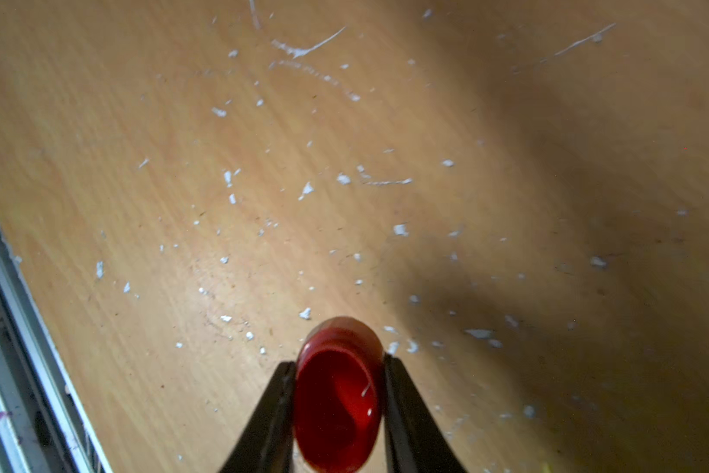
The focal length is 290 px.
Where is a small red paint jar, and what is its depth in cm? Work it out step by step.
Pixel: (332, 445)
Endpoints: (294, 394), (382, 394)
Apparent span = 382 - 294 = 88 px
Physical span ≈ 2.6 cm
Distance = focal length · physical span / apparent span = 290 · 2.6 / 88 = 8.6 cm
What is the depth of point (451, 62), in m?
0.202
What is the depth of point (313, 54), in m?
0.215
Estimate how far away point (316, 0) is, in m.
0.222
